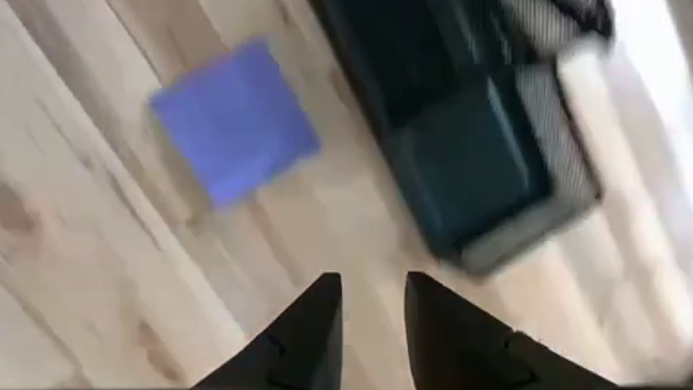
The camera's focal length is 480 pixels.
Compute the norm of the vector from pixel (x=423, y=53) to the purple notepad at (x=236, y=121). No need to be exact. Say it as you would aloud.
thirteen centimetres
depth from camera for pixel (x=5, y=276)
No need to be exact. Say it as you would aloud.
twenty-six centimetres
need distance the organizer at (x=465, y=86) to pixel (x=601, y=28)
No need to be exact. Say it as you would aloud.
eleven centimetres
